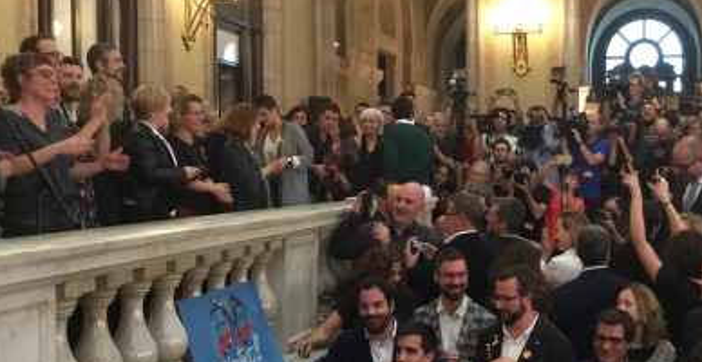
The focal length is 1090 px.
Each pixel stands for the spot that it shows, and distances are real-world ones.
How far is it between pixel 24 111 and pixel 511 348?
2406mm

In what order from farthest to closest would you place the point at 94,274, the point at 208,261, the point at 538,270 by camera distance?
the point at 538,270 > the point at 208,261 > the point at 94,274

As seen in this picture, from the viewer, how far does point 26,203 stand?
4.18 m

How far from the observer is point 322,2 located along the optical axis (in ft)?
55.9

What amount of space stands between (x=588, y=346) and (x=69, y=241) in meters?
3.17

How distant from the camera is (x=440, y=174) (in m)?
9.64

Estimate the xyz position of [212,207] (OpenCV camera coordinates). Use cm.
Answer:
(-71, 14, 565)

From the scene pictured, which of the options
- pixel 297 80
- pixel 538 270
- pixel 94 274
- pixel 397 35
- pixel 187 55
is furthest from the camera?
pixel 397 35

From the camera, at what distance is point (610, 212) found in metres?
8.00

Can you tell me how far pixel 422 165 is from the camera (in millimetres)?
8088

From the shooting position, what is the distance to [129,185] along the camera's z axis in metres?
5.32

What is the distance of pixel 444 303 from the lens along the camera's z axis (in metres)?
5.43

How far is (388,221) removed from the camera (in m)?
6.41

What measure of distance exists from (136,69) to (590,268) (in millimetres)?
7379

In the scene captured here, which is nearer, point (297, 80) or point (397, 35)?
point (297, 80)

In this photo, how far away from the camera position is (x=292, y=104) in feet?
53.3

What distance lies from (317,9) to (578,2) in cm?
402

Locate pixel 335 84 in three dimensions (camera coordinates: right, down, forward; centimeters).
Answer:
(-24, -156, 1769)

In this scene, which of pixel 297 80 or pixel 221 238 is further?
pixel 297 80

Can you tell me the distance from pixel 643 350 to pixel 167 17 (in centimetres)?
815

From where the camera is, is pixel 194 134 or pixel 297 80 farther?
pixel 297 80

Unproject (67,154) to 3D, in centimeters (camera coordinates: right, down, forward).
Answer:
(-111, -10, 438)

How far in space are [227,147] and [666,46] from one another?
2960 centimetres
